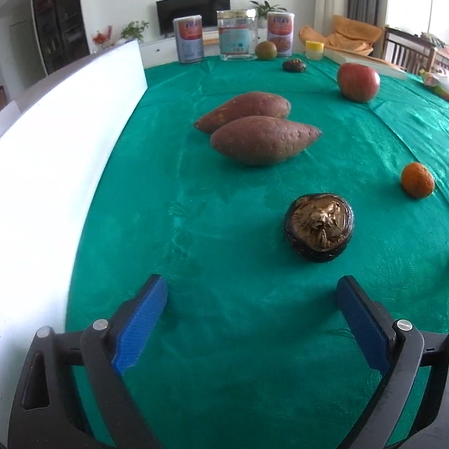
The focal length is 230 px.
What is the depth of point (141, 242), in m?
0.135
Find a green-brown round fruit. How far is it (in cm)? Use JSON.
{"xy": [265, 51], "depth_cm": 39.6}
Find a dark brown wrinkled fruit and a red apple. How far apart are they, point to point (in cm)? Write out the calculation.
Dark brown wrinkled fruit: at (318, 221), depth ≈ 11.0 cm
Red apple: at (359, 82), depth ≈ 24.3 cm
Gap in the image plane ≈ 21.5 cm
Depth gap = 24.3 - 11.0 = 13.3 cm
Distance = sqrt(gap in the image plane^2 + depth gap^2) = sqrt(21.5^2 + 13.3^2) = 25.3 cm
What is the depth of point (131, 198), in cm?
16.0
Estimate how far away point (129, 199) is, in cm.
15.9
